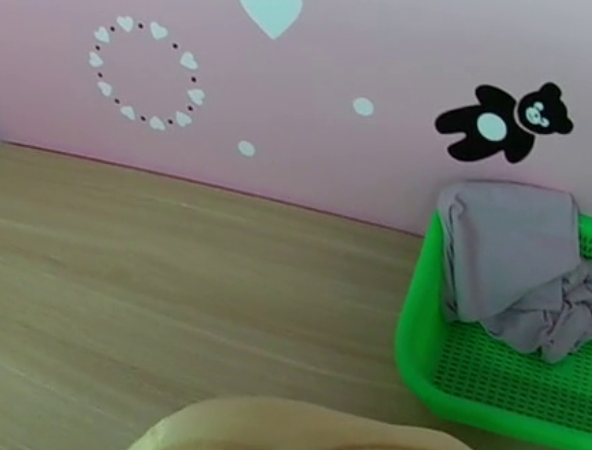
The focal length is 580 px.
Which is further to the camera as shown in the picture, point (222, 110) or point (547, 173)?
point (222, 110)

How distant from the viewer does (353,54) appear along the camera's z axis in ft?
1.846

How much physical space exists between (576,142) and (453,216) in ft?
0.498

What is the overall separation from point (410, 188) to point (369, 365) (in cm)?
20.9

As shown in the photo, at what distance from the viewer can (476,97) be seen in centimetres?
54.2

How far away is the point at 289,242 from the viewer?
0.699 meters

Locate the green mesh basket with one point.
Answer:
[562, 380]

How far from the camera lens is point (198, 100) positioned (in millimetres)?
685

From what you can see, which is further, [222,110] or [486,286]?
[222,110]

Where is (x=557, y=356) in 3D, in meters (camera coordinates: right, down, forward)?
(0.279, 0.135, 0.555)

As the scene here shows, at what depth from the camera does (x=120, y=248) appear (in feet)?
2.318

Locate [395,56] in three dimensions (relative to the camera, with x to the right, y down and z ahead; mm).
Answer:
(99, -165, 546)

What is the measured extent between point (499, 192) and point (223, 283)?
325mm

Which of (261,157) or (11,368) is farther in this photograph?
(261,157)

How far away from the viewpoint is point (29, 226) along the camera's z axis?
2.429ft

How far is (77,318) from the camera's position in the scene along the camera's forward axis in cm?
63.7

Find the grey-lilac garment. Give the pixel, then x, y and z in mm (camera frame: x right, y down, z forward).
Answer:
[517,259], at (229, 33, 564)

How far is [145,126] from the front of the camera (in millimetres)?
749

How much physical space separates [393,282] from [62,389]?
391mm
